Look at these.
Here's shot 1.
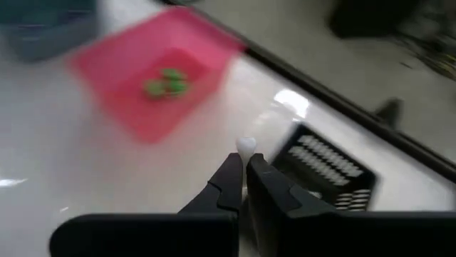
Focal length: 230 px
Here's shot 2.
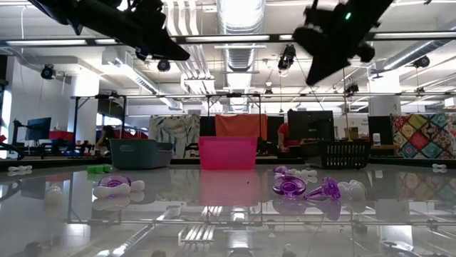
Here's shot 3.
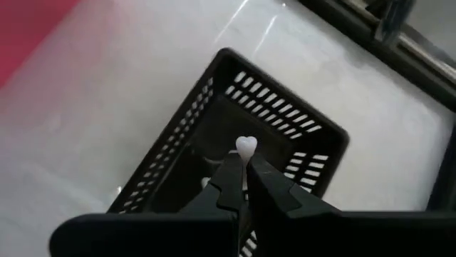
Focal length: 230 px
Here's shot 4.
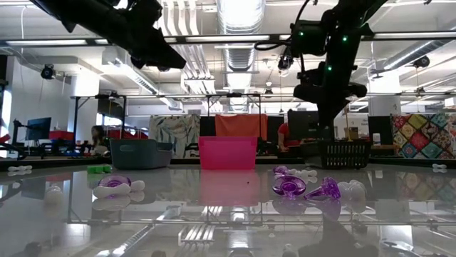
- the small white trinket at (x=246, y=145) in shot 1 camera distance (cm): 10.4
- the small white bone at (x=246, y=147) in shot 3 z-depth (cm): 10.4
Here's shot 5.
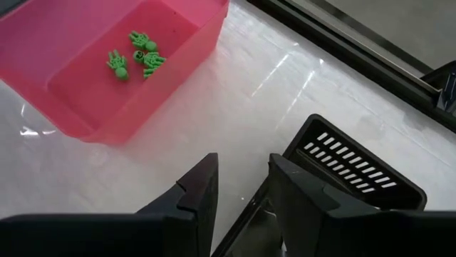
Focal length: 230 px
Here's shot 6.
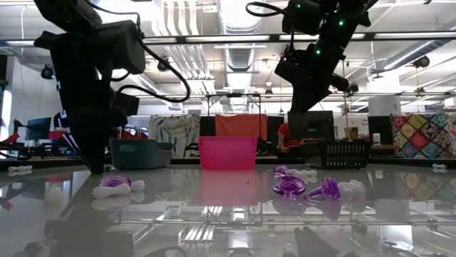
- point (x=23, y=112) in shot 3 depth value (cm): 17.5
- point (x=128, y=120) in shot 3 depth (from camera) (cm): 18.9
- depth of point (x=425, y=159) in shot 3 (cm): 24.0
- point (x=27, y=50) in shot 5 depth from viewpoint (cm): 20.7
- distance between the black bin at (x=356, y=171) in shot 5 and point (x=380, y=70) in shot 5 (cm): 13.3
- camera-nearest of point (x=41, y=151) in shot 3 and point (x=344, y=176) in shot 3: point (x=41, y=151) in shot 3
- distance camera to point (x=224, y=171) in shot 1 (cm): 8.6
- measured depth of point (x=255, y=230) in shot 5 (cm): 21.1
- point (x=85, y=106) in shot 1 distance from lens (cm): 30.1
